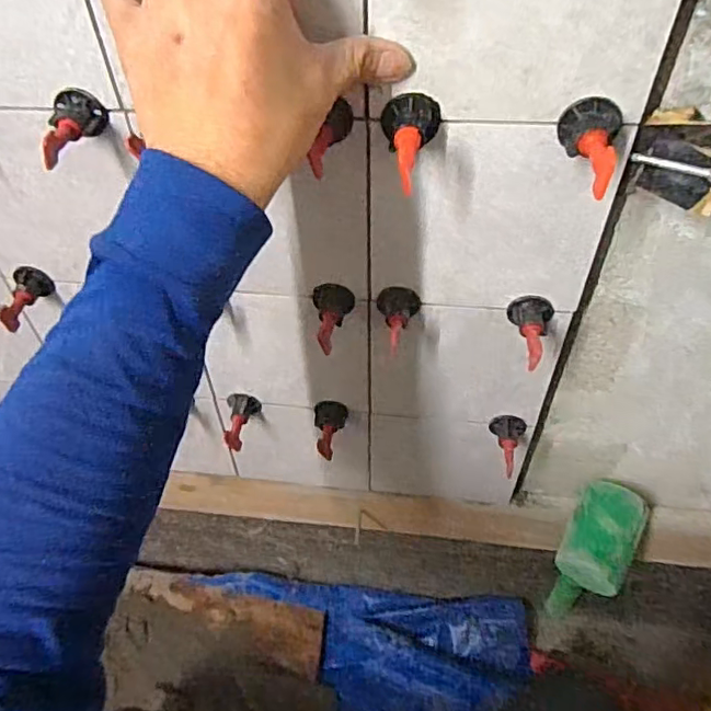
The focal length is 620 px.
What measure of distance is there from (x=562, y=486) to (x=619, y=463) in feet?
0.219

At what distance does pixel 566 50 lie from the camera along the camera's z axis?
30.9cm

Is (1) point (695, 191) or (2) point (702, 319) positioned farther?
(2) point (702, 319)

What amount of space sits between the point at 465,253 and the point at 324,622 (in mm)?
728

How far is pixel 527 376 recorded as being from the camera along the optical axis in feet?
1.694

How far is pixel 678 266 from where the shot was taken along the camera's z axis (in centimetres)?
43.9

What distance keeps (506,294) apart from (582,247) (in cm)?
6.3

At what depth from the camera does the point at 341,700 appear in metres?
0.922

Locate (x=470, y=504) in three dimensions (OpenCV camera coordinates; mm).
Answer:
(132, 170, 729)

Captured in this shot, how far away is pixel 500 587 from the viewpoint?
3.067 feet

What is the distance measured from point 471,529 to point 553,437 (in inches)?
8.07

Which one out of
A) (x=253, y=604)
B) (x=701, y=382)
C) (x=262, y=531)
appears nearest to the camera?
(x=701, y=382)

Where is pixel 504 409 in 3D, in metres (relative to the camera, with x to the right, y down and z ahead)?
(0.131, 0.046, 0.554)

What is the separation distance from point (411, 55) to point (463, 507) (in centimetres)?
54.7

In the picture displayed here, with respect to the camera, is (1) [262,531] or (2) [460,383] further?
(1) [262,531]

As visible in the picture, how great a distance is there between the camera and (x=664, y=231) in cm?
41.7

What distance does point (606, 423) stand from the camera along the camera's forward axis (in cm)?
58.5

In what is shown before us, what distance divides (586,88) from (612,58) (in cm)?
1.8

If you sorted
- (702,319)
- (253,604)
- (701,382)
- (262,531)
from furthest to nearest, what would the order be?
(253,604) > (262,531) > (701,382) > (702,319)

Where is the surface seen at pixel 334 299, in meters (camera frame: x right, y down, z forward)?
(-0.016, -0.043, 0.466)

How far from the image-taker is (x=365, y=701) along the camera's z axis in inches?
36.14

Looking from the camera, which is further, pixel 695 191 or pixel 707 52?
pixel 695 191

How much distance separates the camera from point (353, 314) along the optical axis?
0.479 meters
